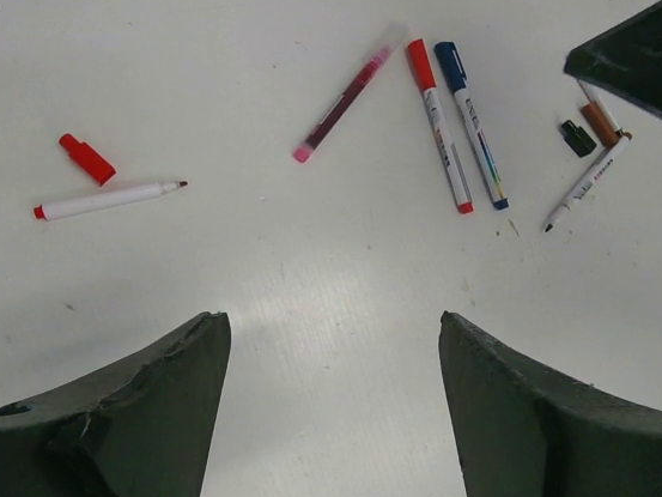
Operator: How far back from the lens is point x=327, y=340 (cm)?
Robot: 31.6 cm
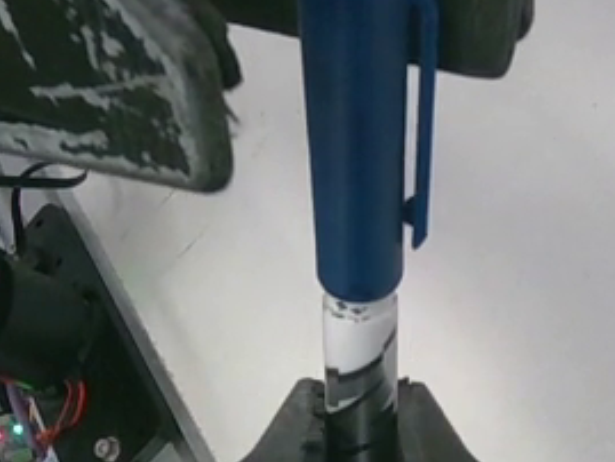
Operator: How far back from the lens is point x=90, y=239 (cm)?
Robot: 54.8 cm
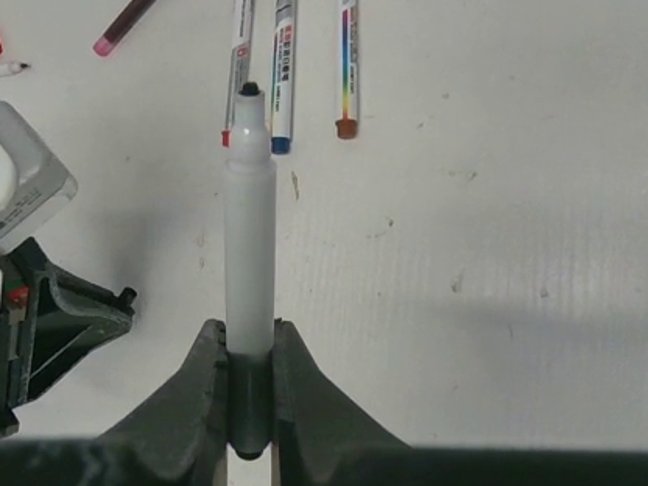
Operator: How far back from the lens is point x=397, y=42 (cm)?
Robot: 29.9 cm
